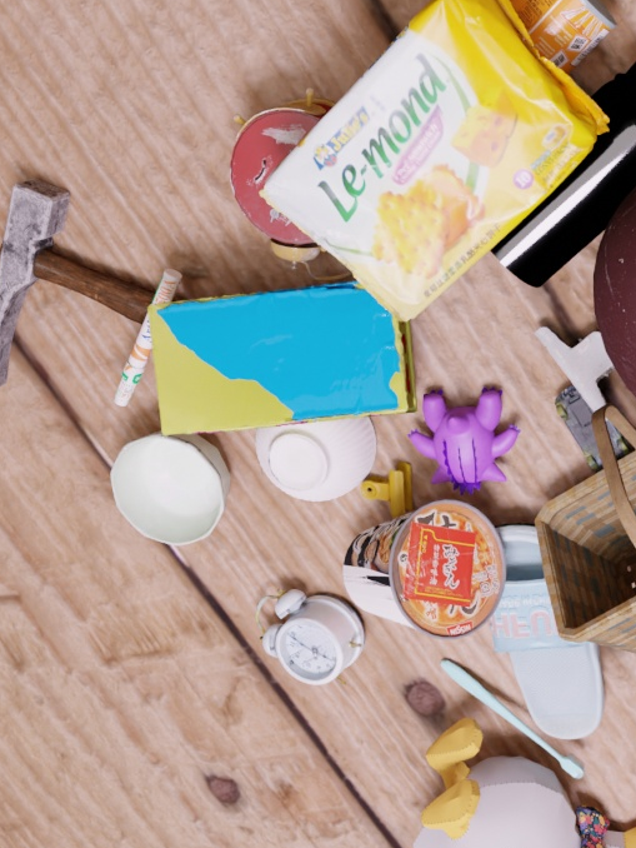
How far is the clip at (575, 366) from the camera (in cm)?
99.5
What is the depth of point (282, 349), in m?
0.97
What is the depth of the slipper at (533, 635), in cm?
110.0
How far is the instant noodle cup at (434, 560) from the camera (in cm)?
106.3
